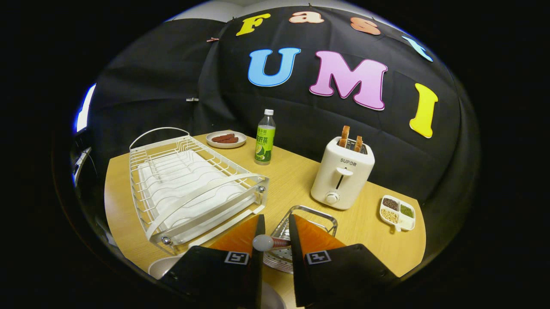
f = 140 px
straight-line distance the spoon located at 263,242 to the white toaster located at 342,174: 226 mm
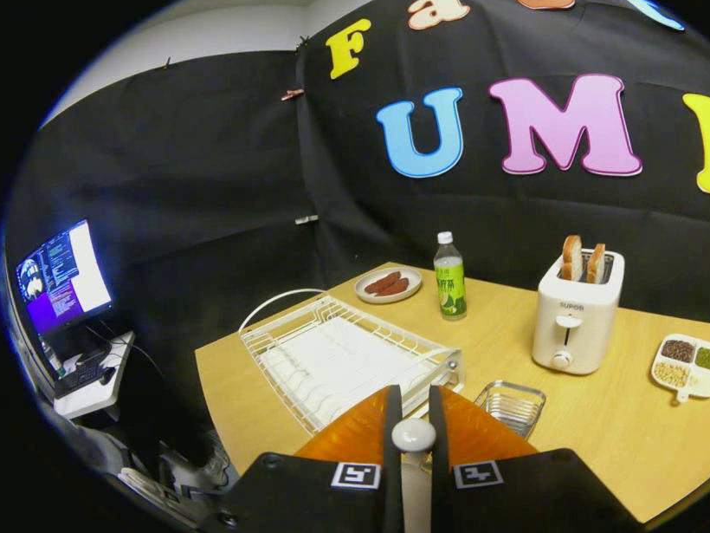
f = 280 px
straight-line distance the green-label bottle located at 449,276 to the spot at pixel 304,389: 357 mm
